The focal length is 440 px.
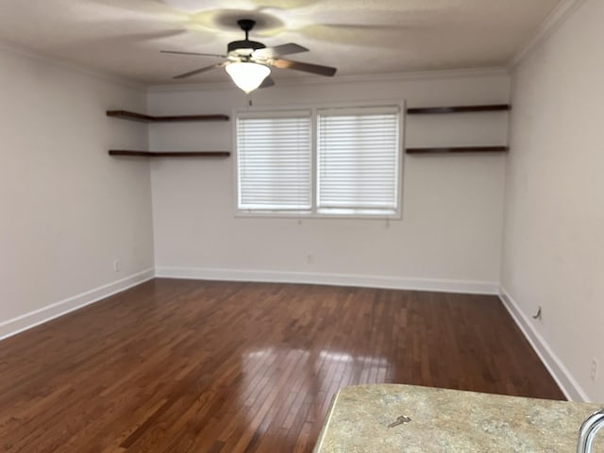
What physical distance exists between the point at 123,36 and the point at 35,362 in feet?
8.71

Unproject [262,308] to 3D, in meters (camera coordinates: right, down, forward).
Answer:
(-0.41, 0.86, 4.65)

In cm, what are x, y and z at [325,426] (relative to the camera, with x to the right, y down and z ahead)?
(5, 46, 102)

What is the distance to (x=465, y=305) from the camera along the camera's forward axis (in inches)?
187

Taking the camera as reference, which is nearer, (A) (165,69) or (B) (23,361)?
(B) (23,361)

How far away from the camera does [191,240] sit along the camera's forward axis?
5969mm

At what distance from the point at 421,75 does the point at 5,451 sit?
492 cm

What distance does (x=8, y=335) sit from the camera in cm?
385

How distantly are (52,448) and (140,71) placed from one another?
12.8ft

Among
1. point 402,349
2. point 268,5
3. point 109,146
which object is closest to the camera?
point 268,5

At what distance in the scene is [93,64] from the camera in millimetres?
4531

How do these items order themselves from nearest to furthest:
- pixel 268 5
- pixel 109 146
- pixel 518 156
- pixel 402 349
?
pixel 268 5, pixel 402 349, pixel 518 156, pixel 109 146

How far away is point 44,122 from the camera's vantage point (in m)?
4.20

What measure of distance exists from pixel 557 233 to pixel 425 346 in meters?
1.33

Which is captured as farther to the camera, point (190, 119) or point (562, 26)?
point (190, 119)

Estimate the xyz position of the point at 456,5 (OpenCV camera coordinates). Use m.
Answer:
(1.02, -1.46, 2.91)

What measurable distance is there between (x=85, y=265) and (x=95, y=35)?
95.3 inches

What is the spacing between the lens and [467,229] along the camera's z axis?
5145 millimetres

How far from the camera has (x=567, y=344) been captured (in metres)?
2.87

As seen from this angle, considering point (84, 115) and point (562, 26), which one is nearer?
point (562, 26)

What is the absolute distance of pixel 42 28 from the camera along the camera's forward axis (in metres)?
3.38

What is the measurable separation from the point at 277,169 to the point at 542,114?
307cm

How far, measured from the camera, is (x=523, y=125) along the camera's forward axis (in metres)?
4.18
